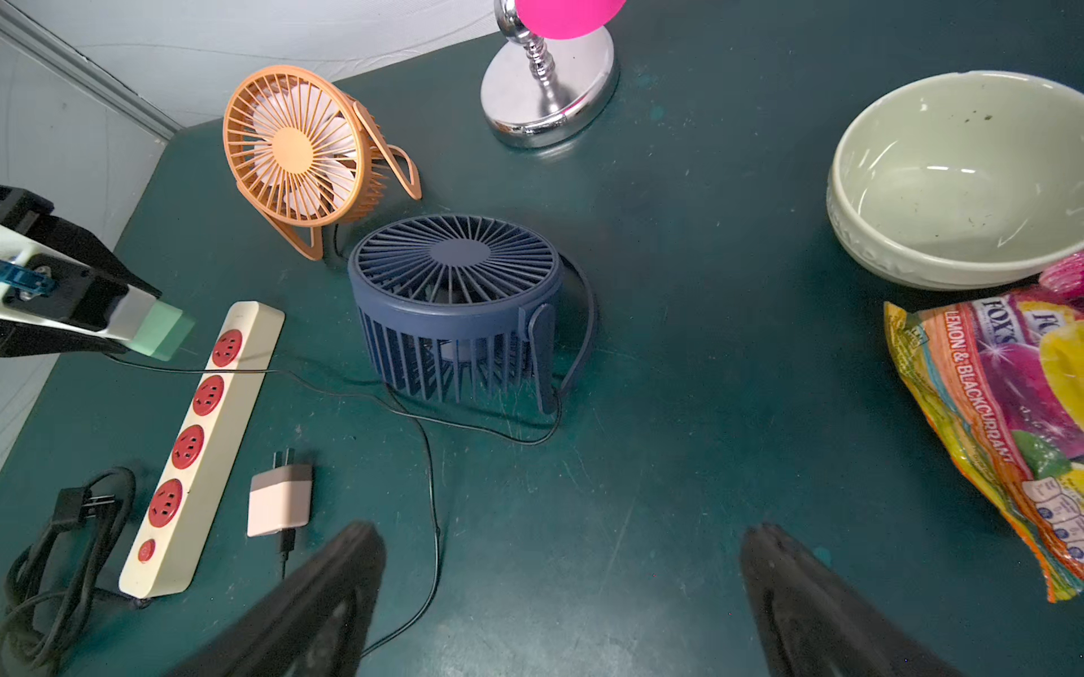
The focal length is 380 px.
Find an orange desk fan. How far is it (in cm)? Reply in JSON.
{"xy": [302, 139], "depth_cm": 34.7}
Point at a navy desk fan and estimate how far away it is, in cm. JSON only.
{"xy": [453, 280], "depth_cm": 22.0}
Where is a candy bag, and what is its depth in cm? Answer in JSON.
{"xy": [988, 358], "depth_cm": 17.4}
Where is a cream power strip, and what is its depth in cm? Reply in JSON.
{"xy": [167, 548], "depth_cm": 32.4}
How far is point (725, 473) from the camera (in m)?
0.239
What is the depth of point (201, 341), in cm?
45.1
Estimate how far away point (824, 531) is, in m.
0.214
